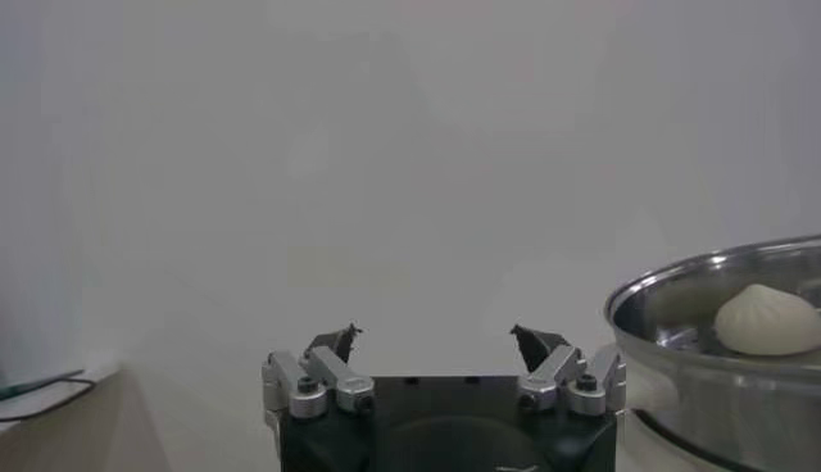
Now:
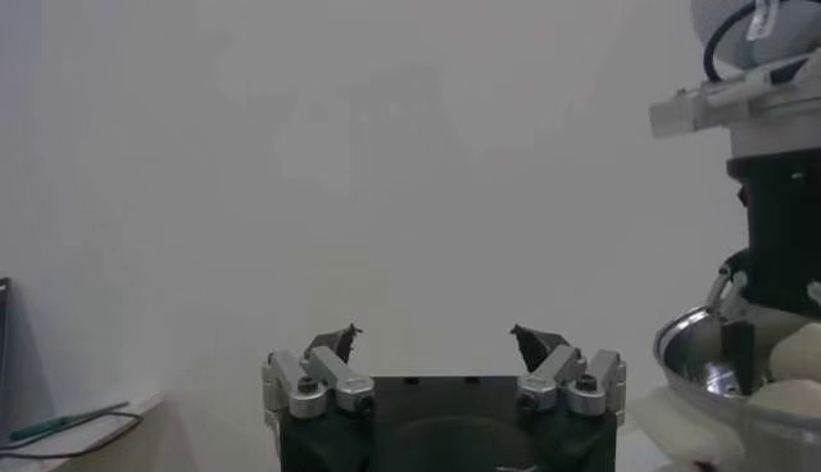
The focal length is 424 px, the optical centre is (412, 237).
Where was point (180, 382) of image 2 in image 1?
[139, 349]
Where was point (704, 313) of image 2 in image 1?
[656, 278]
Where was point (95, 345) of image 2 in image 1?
[48, 311]
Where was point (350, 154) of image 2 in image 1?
[316, 117]
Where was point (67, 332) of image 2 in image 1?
[16, 298]
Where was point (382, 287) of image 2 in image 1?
[348, 254]
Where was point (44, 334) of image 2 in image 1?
out of view
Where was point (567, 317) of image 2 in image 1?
[531, 286]
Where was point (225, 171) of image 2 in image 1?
[184, 131]
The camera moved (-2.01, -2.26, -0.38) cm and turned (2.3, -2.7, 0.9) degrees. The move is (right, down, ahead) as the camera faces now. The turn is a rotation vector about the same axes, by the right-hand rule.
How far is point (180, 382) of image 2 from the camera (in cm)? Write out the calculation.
Same point in image 1: (139, 349)
Lens distortion: small
With the camera's turn undone = (139, 349) rotated by (-2.3, 2.7, -0.9) degrees = (165, 368)
Shift in x = 165 − 180 = -15 px
Pixels from centre = 165 − 412 = -247 px
Depth = (focal length × move right − pixels from centre × move ahead) / shift = (424 × (-2.01) − (-247) × (-0.38)) / (-15) = (-852.24 − 93.86) / (-15) = -946.1 / (-15) = 63.1 cm
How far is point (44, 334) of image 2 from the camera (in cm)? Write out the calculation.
Same point in image 1: out of view, so can't triangulate
Depth by eye ≈ 63.6 cm
